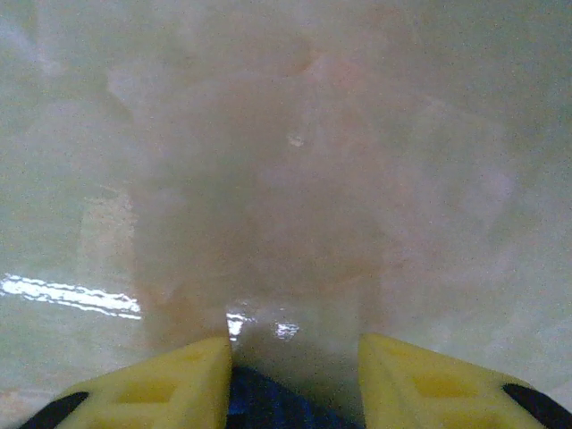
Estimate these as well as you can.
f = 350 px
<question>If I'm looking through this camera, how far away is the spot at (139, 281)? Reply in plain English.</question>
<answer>Relative to the camera, the spot at (139, 281) sits at a depth of 0.084 meters.</answer>
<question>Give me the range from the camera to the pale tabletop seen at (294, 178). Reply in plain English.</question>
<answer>The pale tabletop seen at (294, 178) has a depth from the camera of 0.080 meters.</answer>
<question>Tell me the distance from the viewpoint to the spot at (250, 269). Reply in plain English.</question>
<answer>The spot at (250, 269) lies at roughly 0.087 meters from the camera.</answer>
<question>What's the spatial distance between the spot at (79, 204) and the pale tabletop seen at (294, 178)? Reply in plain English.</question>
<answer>The actual distance between the spot at (79, 204) and the pale tabletop seen at (294, 178) is close to 0.048 meters.</answer>
